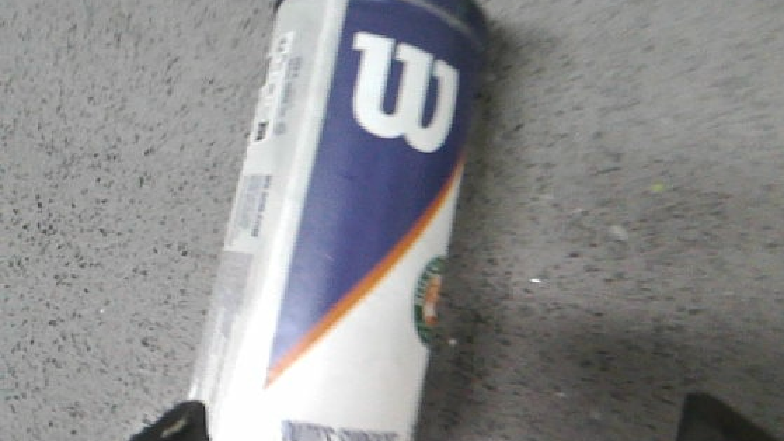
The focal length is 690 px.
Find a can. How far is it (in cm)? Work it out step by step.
Location: (313, 361)
Edge pixels: (220, 274), (435, 312)
Size in the image = √((435 − 220)² + (312 − 274)²) = 218 px
Physical size ≈ 6.8 cm
Distance from the camera = focal length × physical size / size in the image = 690 × 6.8 / 218 = 21.5 cm
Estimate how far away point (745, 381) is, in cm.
25.2
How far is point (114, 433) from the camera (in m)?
0.276
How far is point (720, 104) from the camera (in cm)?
27.1
